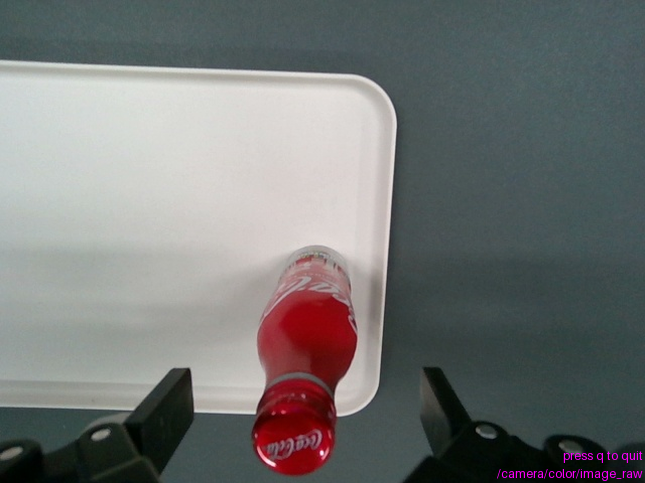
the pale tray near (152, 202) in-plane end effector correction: 12.3 cm to the left, 6.5 cm up
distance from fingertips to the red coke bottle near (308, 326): 2.6 cm
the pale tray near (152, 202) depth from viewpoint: 29.3 cm
